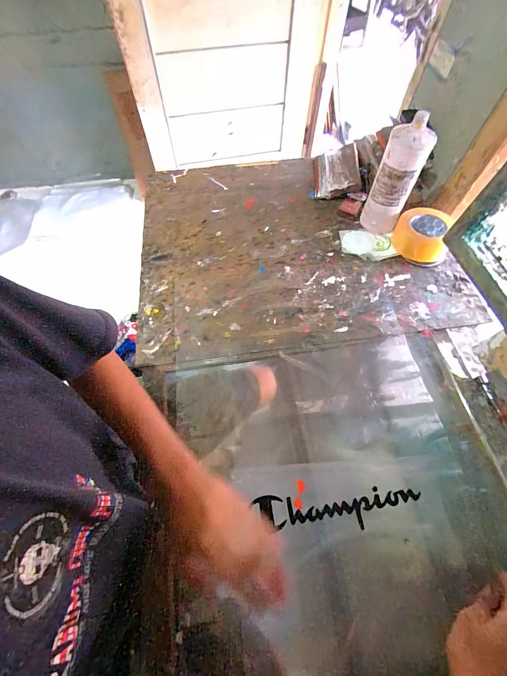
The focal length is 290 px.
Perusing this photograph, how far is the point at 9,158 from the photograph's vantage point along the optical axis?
133.1cm

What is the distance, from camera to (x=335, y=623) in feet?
1.259

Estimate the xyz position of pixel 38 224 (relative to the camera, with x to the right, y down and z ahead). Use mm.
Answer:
(-1150, -606, 1574)

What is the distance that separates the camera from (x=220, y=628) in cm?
38.5

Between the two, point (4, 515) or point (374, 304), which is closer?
point (4, 515)

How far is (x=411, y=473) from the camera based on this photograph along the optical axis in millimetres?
459

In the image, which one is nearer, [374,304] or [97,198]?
[374,304]

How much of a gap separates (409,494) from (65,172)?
1771 millimetres

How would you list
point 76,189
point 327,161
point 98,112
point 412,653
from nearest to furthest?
point 412,653 < point 327,161 < point 98,112 < point 76,189

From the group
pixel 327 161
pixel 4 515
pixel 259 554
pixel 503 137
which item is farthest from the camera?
pixel 327 161

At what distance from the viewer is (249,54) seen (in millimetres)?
1202

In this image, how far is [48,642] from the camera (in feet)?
0.705

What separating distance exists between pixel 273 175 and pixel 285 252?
286 mm

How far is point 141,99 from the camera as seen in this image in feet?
3.931

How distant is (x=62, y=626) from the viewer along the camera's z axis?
0.748 feet

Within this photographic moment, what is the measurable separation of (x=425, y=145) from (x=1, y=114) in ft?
5.206

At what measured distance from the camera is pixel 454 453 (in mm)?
478

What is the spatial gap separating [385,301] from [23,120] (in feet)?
5.199

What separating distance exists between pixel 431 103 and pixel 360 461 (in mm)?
844

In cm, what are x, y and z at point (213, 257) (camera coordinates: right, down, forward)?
(-9.2, -18.4, 67.1)

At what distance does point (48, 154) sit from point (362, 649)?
185.7 centimetres

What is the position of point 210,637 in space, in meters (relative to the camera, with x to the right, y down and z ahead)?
(-0.056, 0.387, 0.380)

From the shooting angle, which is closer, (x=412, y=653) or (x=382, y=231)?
(x=412, y=653)
